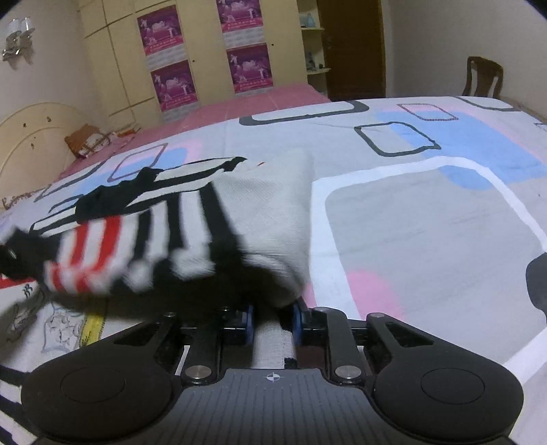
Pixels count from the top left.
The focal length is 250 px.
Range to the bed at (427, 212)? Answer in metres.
0.199

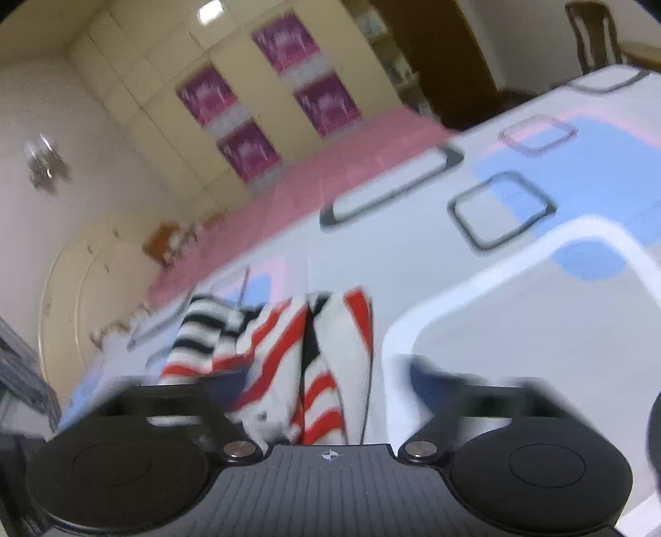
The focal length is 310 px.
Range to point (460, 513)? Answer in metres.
0.038

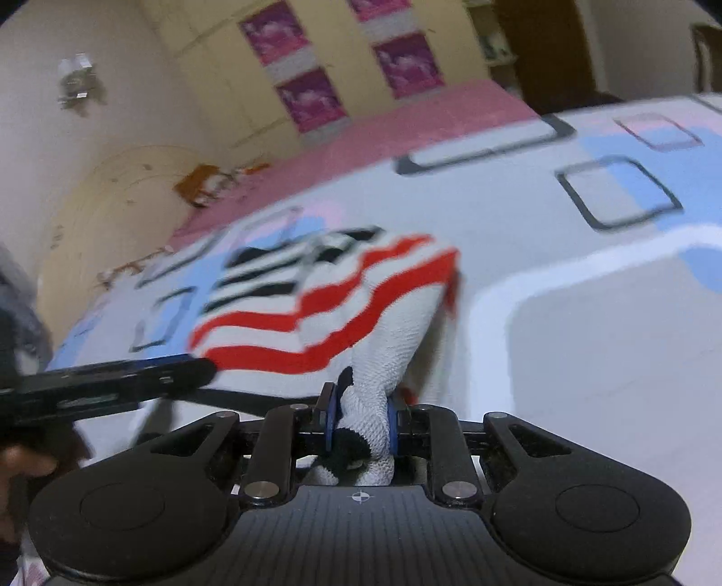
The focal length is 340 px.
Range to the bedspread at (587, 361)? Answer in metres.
0.160

